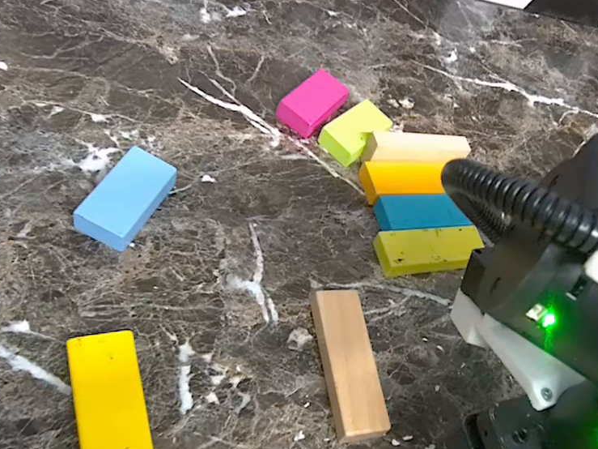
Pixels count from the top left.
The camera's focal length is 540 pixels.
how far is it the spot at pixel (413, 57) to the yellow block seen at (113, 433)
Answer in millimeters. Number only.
424

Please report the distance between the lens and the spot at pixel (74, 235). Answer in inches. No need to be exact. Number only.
14

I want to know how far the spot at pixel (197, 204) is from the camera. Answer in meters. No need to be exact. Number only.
0.38

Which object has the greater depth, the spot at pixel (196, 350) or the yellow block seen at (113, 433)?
spot at pixel (196, 350)

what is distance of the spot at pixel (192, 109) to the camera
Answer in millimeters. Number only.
427

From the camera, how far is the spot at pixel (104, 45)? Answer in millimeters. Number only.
438

